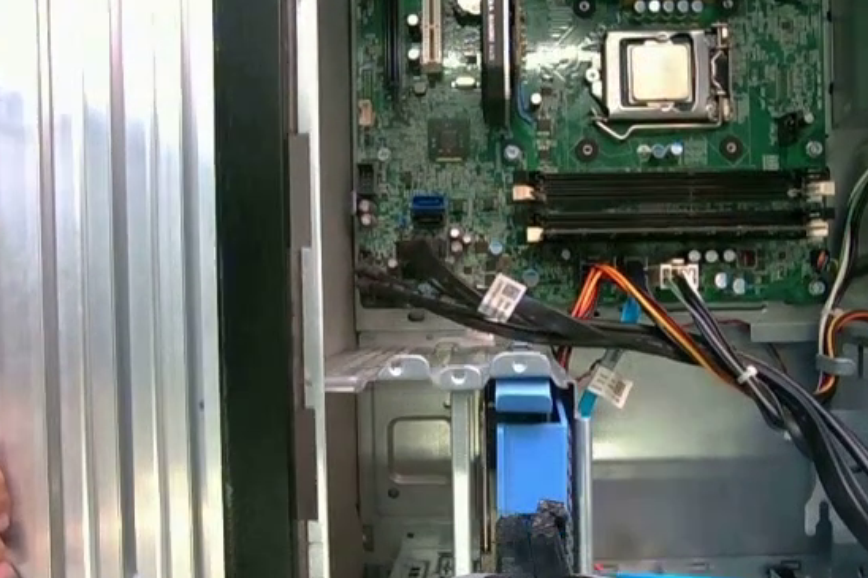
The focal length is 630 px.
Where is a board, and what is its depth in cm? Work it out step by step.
Location: (423, 136)
Opposite edges: (357, 108), (824, 108)
Apparent size = 824 - 357 = 467 px
Physical size ≈ 24.3 cm
Depth = focal length · physical size / apparent size = 630 · 24.3 / 467 = 32.8 cm
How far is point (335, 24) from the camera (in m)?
0.290
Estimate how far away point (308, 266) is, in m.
0.174
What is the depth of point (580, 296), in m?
0.286
